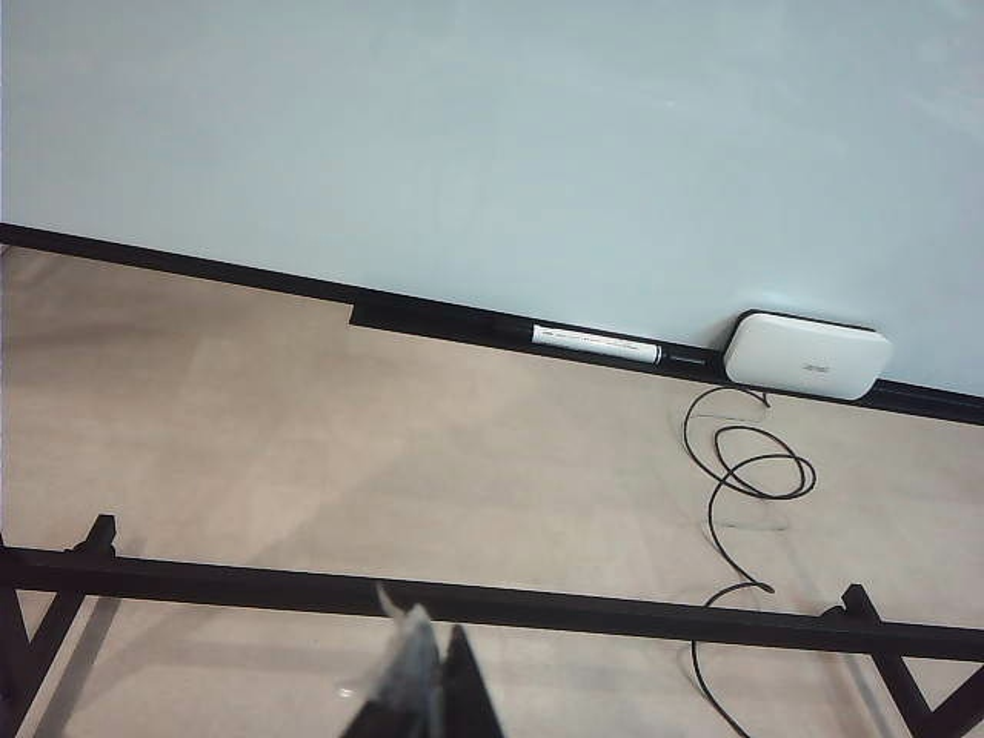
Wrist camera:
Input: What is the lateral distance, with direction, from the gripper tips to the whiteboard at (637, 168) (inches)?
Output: right 3.8 inches
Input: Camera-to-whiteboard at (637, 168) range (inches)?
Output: approx. 19.2 inches
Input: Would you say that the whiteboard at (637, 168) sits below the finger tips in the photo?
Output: no
